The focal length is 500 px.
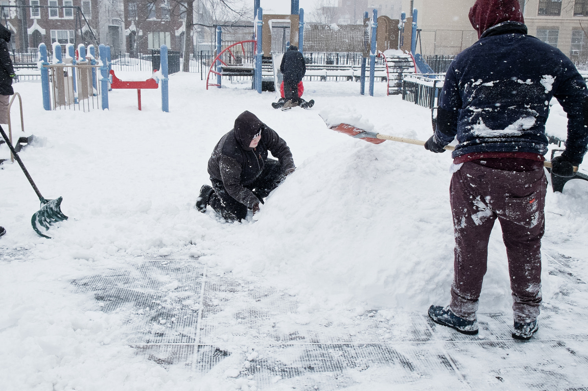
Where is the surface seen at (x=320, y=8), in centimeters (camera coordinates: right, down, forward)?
(352, -2508, 6782)

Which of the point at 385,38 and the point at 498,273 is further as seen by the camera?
the point at 385,38

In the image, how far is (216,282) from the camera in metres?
3.30

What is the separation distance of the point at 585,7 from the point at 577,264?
40453 millimetres

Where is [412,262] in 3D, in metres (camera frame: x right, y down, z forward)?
(0.73, 0.42, 3.12)

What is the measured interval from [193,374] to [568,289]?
247 cm

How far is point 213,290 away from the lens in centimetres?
318

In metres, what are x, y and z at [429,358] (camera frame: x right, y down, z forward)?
(0.68, 0.82, 2.52)

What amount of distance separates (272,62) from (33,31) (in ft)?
110

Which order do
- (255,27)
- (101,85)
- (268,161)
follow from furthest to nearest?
1. (255,27)
2. (101,85)
3. (268,161)

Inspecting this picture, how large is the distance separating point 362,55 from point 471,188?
14.3 m

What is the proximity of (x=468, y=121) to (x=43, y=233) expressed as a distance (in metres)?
3.24

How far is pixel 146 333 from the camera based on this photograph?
2.63 metres

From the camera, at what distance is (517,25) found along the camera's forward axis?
8.31ft

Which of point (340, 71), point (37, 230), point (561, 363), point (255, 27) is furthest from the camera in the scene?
point (340, 71)

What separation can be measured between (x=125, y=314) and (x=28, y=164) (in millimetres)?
4150

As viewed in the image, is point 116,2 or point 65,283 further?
point 116,2

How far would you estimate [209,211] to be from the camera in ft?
15.0

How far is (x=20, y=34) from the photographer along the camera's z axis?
1530 inches

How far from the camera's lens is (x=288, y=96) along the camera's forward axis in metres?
12.4

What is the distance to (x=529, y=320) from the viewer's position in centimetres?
268

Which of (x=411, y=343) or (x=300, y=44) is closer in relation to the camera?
(x=411, y=343)

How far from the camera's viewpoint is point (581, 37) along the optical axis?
36610 millimetres
